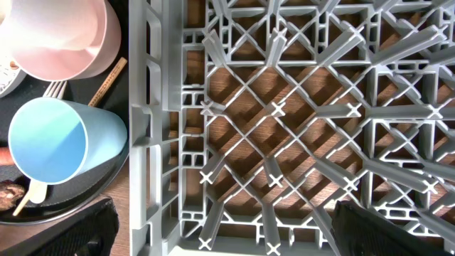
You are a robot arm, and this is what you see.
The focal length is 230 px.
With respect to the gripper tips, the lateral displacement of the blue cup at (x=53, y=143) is 7 inches left.
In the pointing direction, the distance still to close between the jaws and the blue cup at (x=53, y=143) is 5 inches.
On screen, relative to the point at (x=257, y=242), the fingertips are higher.
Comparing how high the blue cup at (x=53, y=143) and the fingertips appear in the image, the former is higher.
